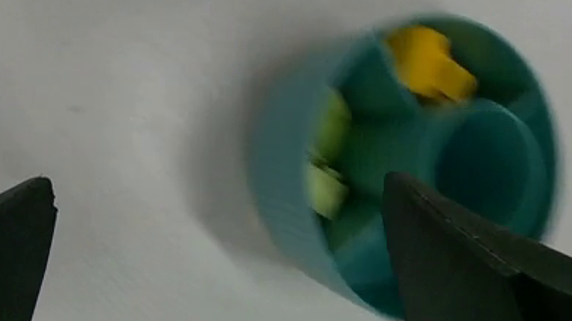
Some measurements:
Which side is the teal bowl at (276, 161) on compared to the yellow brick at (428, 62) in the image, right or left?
left
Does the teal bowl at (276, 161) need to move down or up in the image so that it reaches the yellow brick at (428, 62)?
up
